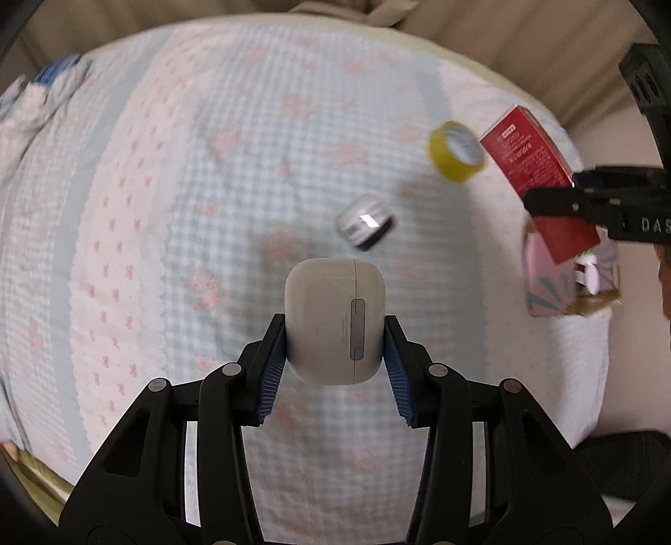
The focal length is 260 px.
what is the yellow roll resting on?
the yellow roll is resting on the bedspread.
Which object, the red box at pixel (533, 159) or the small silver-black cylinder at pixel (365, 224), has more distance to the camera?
small silver-black cylinder
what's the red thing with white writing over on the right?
a red box
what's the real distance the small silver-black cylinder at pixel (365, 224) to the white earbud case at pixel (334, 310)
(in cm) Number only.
21.9
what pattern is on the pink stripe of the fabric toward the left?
it has rows of little red or pink heart-like shapes.
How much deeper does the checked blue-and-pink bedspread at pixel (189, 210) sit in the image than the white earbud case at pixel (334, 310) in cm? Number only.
18.9
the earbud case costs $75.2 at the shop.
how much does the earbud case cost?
$75.2
